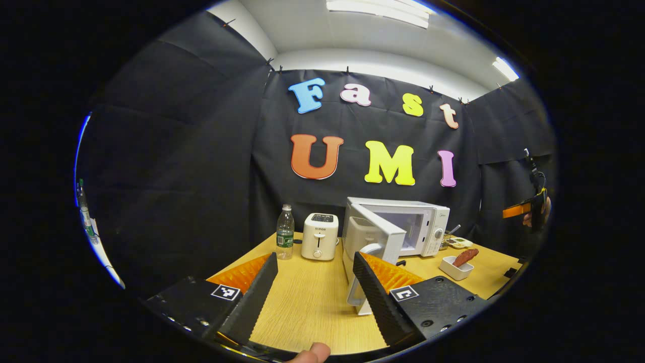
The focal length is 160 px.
The depth of the point at [406, 251] is 490 millimetres.
The range from the camera to the point at [247, 205] is 853 millimetres.
The distance from the camera to the point at [263, 189] is 899 millimetres.
Relative to the camera, the point at [284, 103] sits at a depth of 922 millimetres.
The distance from the camera to the point at [240, 226] is 807 millimetres.
The estimated depth of the point at [405, 279] from the camera is 84 millimetres.
The point at [250, 227] has a depth from the camera of 881 millimetres.
As the crow flies, the point at [240, 226] to the point at [406, 251] is 837 millimetres.
